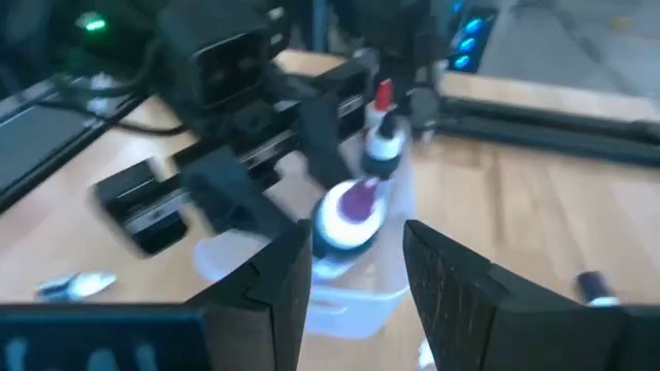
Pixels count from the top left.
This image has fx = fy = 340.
Q: I want to know how far pixel (565, 104) is from the camera. Measure in cm. A rough figure will do. Spell it out.
A: fifty centimetres
Q: Is pixel (580, 161) more remote from the camera than pixel (34, 57)? Answer yes or no.
A: yes
Q: Is pixel (239, 207) nearer the camera than pixel (450, 203), or is it the reverse?
A: pixel (239, 207)
Q: Estimate how far from the lens pixel (118, 158) is. Measure in cm. A rough figure will do. Spell it out.
A: thirty-nine centimetres
